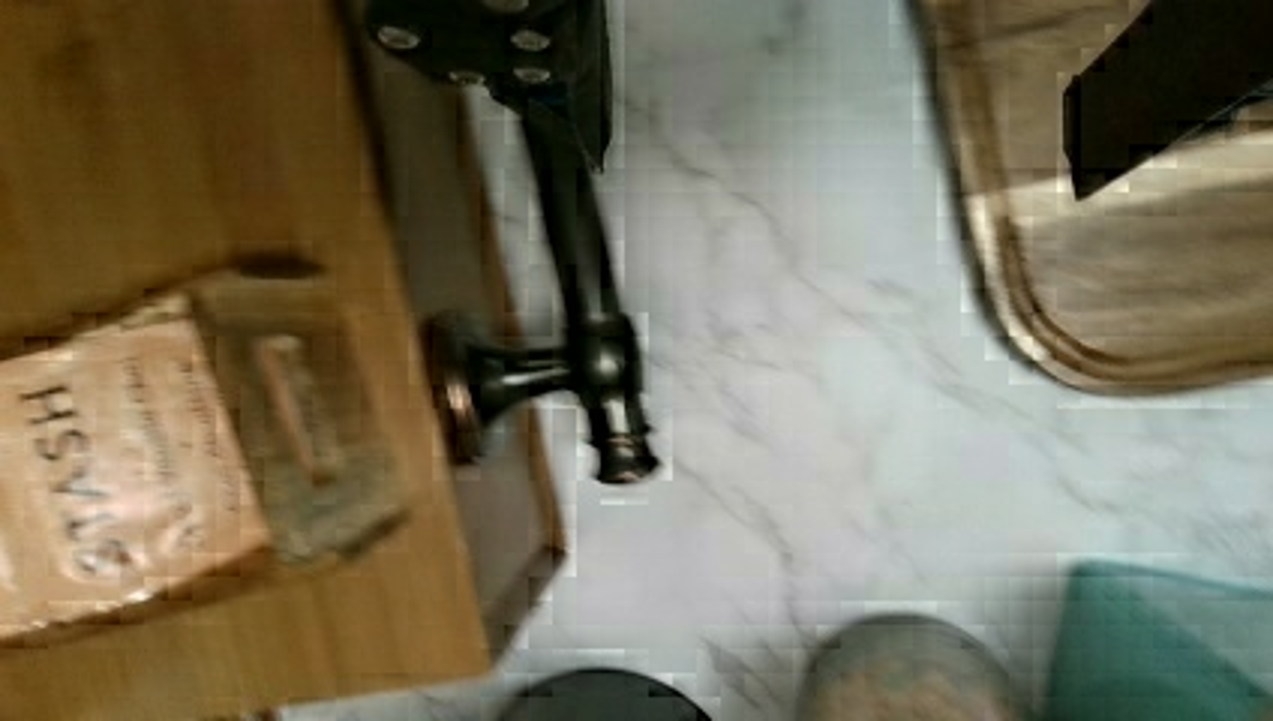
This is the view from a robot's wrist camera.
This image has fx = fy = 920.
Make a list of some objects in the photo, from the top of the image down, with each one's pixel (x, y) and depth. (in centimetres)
wooden drawer: [145, 145]; 27.5 cm
wooden tray: [1163, 277]; 35.8 cm
stasher bag box: [208, 440]; 24.4 cm
teal container: [1133, 644]; 35.1 cm

